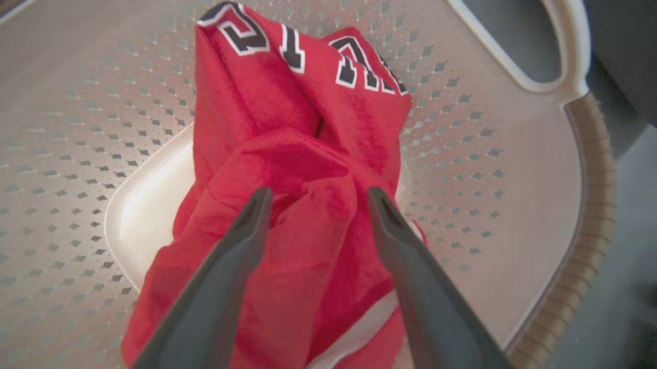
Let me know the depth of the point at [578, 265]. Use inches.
3.6

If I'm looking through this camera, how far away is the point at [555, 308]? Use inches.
3.5

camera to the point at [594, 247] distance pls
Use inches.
3.6

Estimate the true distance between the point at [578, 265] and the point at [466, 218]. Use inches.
2.6

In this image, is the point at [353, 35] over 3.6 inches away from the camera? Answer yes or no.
yes

